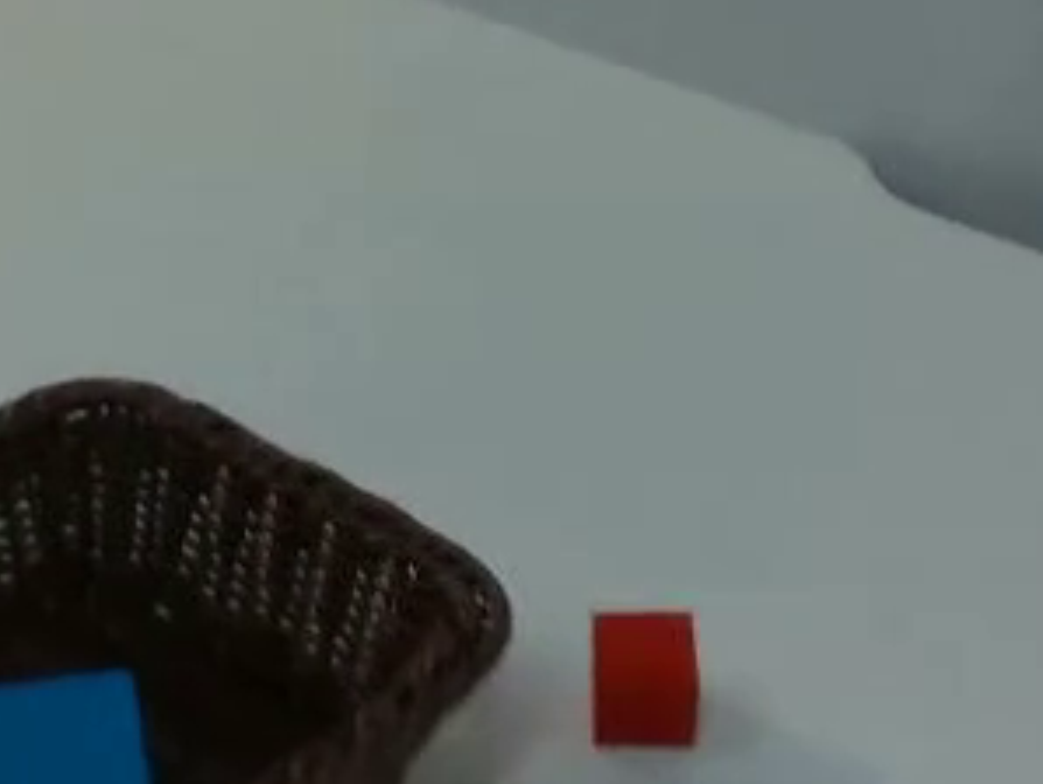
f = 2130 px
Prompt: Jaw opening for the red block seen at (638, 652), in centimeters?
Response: 2.9

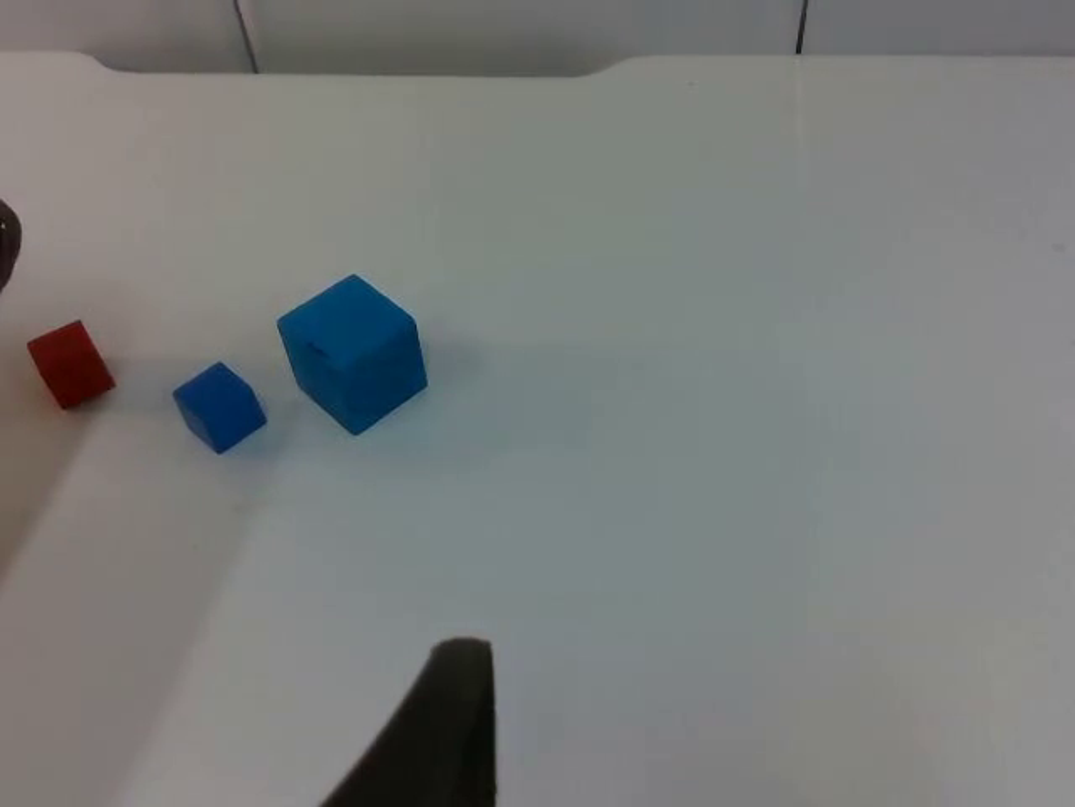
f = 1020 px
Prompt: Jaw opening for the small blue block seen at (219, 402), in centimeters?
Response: 3.4

